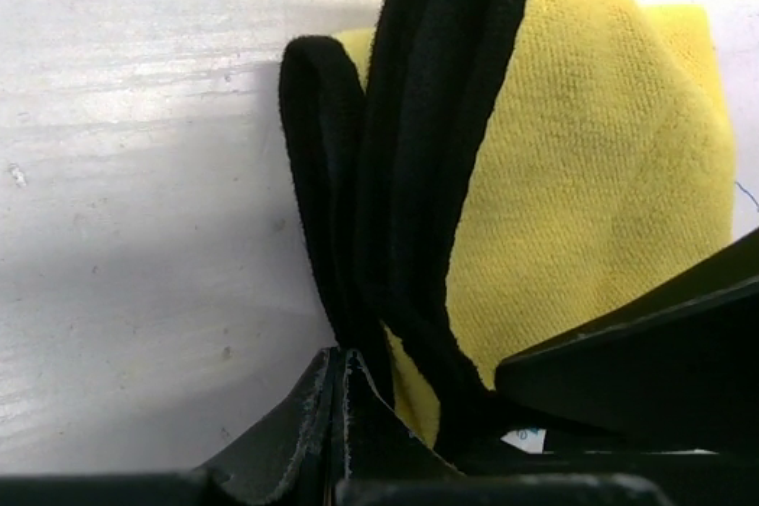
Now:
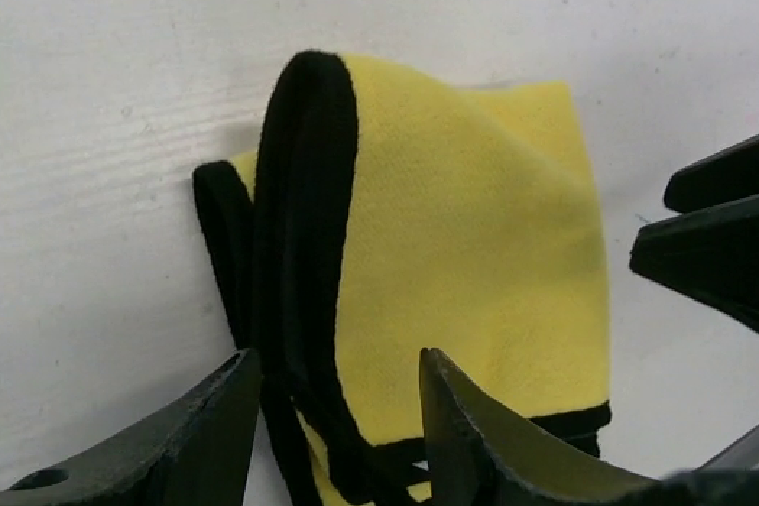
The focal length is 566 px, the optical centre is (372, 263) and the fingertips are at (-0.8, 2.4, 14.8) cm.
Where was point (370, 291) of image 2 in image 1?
[487, 221]
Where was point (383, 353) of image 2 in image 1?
[486, 303]
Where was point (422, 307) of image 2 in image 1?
[534, 251]
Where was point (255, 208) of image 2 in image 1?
[365, 96]
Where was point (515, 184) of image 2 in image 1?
[664, 108]
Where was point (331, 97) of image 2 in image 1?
out of view
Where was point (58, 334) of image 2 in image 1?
[98, 235]
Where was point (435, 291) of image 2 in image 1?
[555, 230]
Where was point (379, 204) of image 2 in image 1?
[523, 103]
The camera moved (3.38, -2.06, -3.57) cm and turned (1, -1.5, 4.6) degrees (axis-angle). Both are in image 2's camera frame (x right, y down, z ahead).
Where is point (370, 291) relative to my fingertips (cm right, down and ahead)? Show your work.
Same point in image 1: (487, 221)
Lens distortion: small
Corrected for the turn = (487, 221) rotated by (-1, 1.5, -4.6) degrees = (499, 221)
Disparity in x = 499 - 370 = 129 px
Pixels from centre = 499 - 372 = 127 px
Depth = (focal length * move right - pixels from centre * move ahead) / disparity = (566 * 3.38 - 127 * (-3.57)) / 129 = (1913.08 - (-453.39)) / 129 = 2366.47 / 129 = 18.3 cm
Right of the camera = (x - centre x) * depth / focal length = (370 - 372) * 18.3 / 566 = -0.1 cm
Down from the camera = (y - centre y) * depth / focal length = (291 - 263) * 18.3 / 566 = 0.9 cm
From the fingertips = (right, down, depth) - fingertips = (-0.1, 0.9, 18.3) - (-0.8, 2.4, 14.8) = (0.7, -1.5, 3.5) cm
If I closed now, would that point be between the fingertips? no
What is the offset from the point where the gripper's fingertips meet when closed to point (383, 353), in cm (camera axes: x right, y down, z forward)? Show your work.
Same point in image 1: (486, 303)
Lens distortion: small
Corrected for the turn = (486, 303) rotated by (-1, 1.5, -4.6) degrees = (505, 303)
Disparity in x = 505 - 383 = 122 px
Pixels from centre = 505 - 372 = 133 px
Depth = (focal length * move right - pixels from centre * move ahead) / disparity = (566 * 3.38 - 133 * (-3.57)) / 122 = (1913.08 - (-474.81)) / 122 = 2387.89 / 122 = 19.6 cm
Right of the camera = (x - centre x) * depth / focal length = (383 - 372) * 19.6 / 566 = 0.4 cm
Down from the camera = (y - centre y) * depth / focal length = (353 - 263) * 19.6 / 566 = 3.1 cm
From the fingertips = (right, down, depth) - fingertips = (0.4, 3.1, 19.6) - (-0.8, 2.4, 14.8) = (1.2, 0.7, 4.8) cm
If I closed now, would that point be between the fingertips? no
